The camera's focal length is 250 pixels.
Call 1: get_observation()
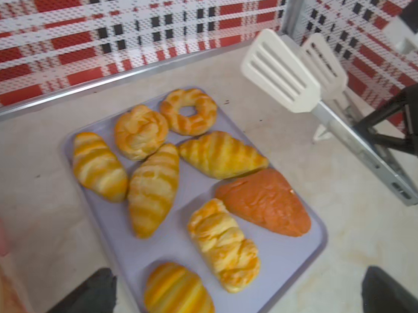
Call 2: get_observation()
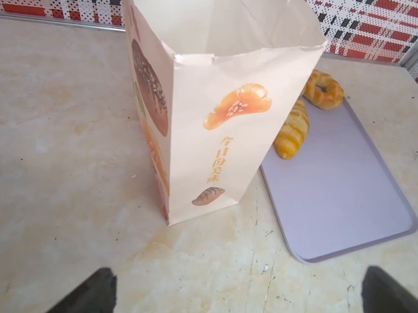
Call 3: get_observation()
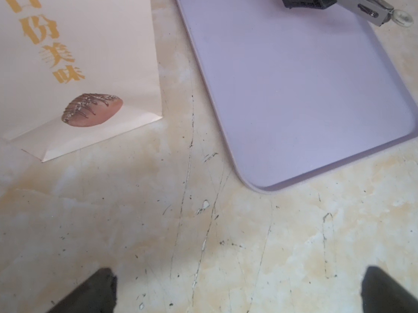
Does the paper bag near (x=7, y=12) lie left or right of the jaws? left
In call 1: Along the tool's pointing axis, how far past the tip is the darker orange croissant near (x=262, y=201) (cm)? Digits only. 22.3
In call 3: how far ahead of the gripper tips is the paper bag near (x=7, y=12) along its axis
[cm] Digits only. 6.2
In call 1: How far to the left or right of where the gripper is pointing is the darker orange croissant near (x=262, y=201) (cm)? right by 3.7
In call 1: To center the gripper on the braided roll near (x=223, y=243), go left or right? left
